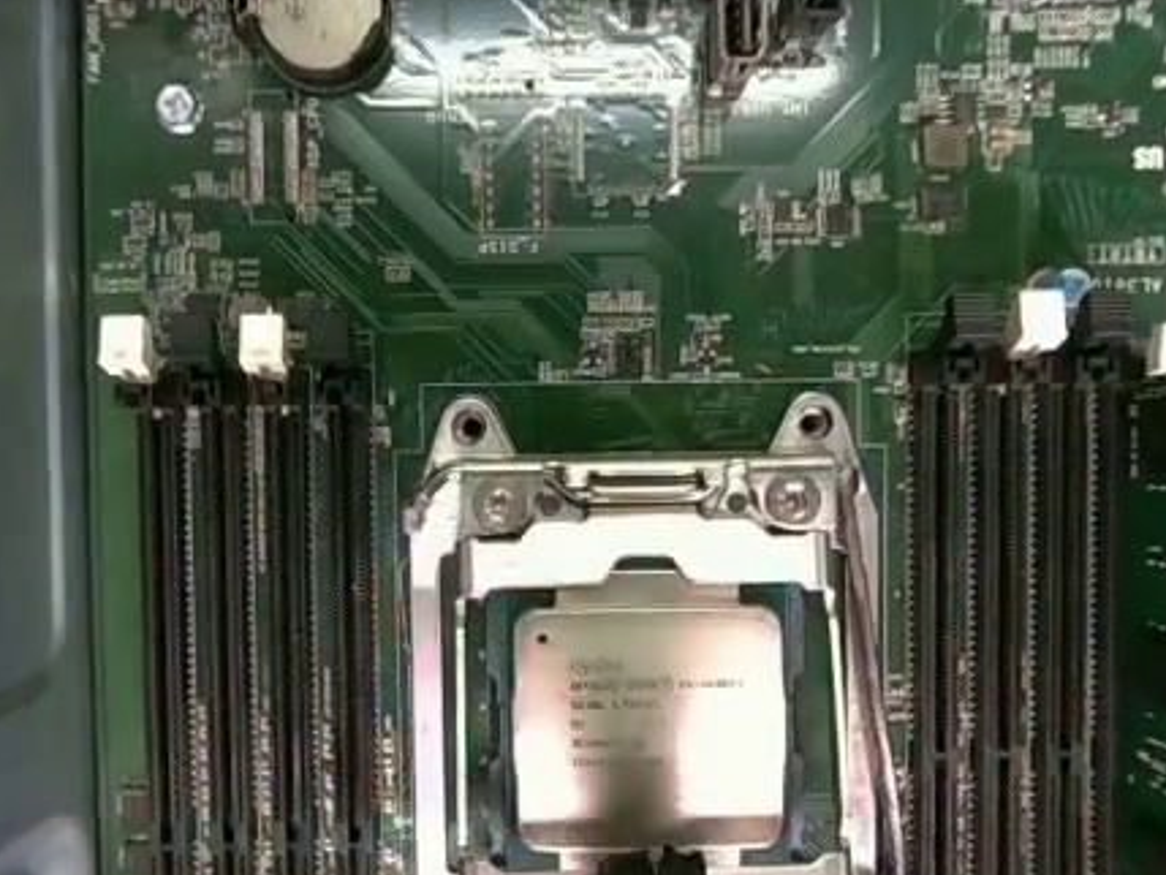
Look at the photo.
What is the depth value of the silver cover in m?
Approx. 0.174 m.
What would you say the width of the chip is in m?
Approx. 0.043 m.
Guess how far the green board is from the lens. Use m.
Approx. 0.173 m.
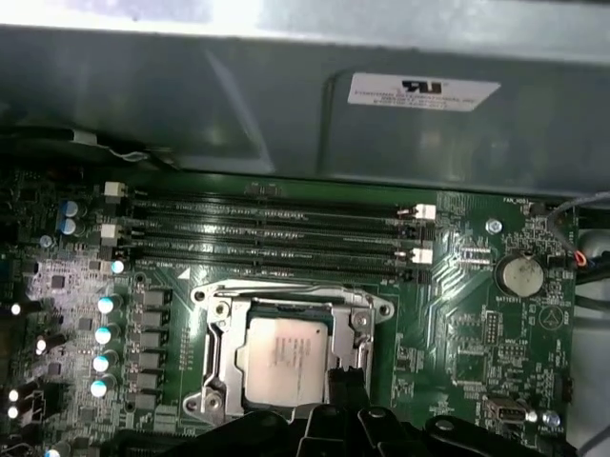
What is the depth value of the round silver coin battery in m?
Approx. 0.183 m.
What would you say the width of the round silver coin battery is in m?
Approx. 0.022 m.
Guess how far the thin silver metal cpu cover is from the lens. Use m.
Approx. 0.182 m.
